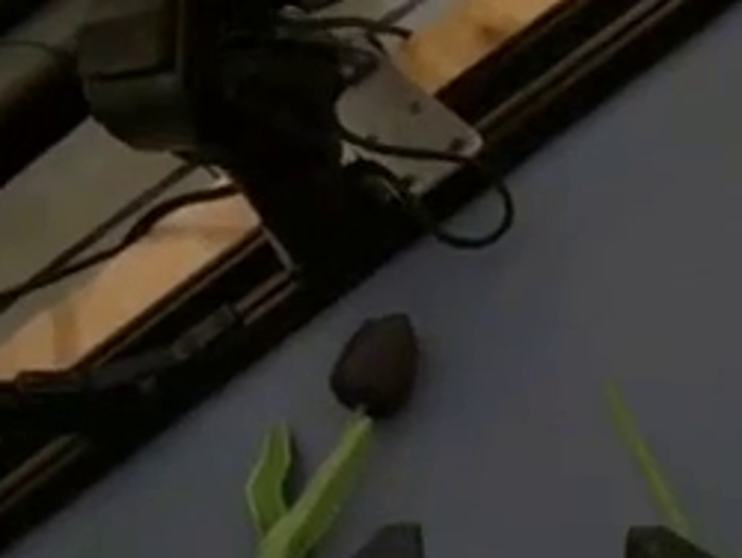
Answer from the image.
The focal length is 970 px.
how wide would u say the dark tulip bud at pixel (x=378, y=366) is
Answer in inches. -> 1.3 in
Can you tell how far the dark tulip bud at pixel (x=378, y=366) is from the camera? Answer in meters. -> 0.405 m
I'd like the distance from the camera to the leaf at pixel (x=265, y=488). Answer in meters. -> 0.409 m
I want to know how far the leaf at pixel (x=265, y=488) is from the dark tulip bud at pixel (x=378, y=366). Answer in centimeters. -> 7.0 cm
